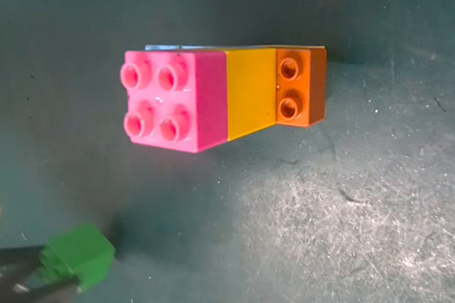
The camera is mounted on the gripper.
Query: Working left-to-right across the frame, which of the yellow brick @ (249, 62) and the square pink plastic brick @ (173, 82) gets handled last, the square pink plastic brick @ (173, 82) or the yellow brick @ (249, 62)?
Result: The yellow brick
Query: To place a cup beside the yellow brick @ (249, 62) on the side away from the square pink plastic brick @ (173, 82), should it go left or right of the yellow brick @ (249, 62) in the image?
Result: Right
